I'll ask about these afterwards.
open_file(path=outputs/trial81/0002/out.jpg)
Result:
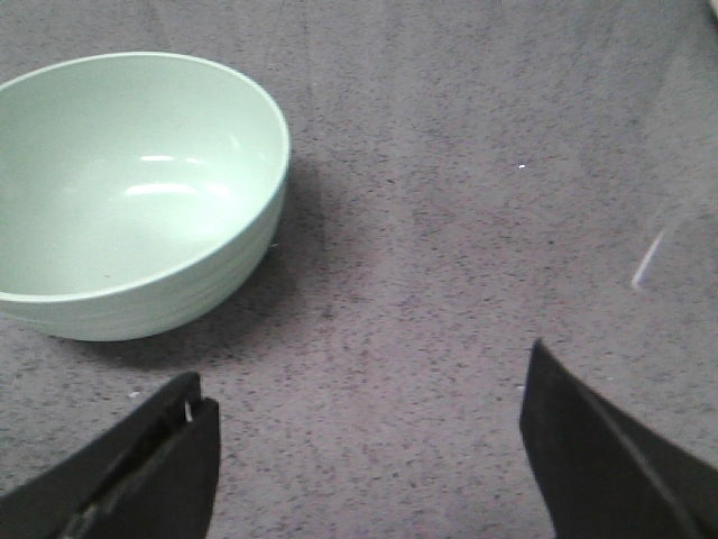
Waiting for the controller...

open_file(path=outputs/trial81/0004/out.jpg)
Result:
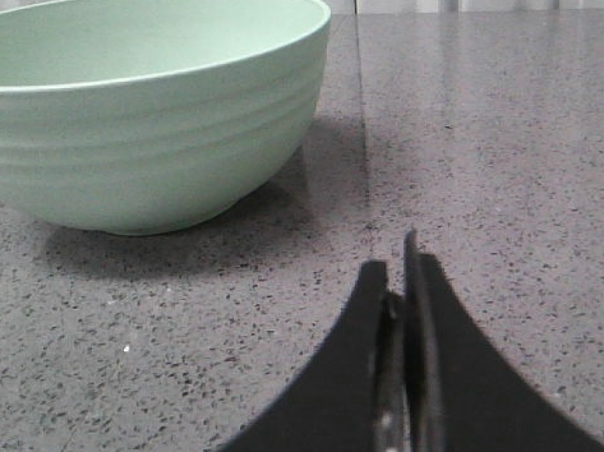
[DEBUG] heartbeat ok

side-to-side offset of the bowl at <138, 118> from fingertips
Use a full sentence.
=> The lateral move that lines the hand up with the bowl at <138, 118> is 10 cm left.
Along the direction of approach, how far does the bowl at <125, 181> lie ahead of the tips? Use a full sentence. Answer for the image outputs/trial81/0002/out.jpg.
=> Depth-wise, along the approach, the bowl at <125, 181> lies in front of the fingers by 28 cm.
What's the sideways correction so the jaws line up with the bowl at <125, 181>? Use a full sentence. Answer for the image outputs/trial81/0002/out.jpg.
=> The lateral shift required before the jaws line up with the bowl at <125, 181> is 16 cm left.
